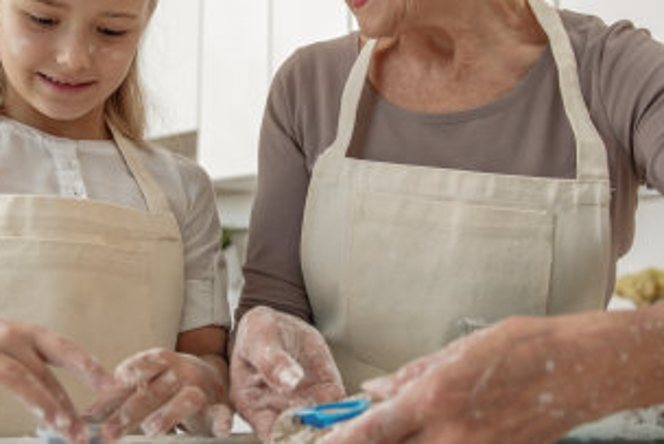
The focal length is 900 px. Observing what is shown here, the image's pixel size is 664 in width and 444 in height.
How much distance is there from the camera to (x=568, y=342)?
71cm

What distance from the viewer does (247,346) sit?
105 centimetres

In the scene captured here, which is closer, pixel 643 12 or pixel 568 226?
pixel 568 226

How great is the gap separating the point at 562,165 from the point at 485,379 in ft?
1.85

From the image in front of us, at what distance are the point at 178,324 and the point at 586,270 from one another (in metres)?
0.56

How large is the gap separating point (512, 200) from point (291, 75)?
0.39 metres

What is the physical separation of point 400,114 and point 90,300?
493 mm

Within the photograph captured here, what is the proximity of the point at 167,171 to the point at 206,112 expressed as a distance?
1.98 m

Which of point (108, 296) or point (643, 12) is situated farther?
point (643, 12)

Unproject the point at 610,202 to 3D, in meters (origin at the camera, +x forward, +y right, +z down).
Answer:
(1.18, 0.35, -0.03)

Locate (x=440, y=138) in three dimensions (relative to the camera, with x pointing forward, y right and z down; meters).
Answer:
(1.24, 0.15, -0.11)

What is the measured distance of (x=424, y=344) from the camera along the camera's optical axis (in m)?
1.20

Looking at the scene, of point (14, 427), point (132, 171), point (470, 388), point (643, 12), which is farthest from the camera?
point (643, 12)

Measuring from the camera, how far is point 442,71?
129 centimetres

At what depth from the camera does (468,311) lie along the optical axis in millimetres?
1185

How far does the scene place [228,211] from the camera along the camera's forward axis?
366 cm

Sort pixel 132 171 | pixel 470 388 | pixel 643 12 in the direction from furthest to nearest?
pixel 643 12, pixel 132 171, pixel 470 388

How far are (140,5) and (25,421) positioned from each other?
571 millimetres

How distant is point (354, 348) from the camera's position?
1.23 meters

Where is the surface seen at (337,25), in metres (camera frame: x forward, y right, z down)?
(2.96, 0.02, -0.65)

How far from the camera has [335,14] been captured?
297 cm

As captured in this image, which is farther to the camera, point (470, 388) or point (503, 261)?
point (503, 261)

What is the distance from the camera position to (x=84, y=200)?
1.20m
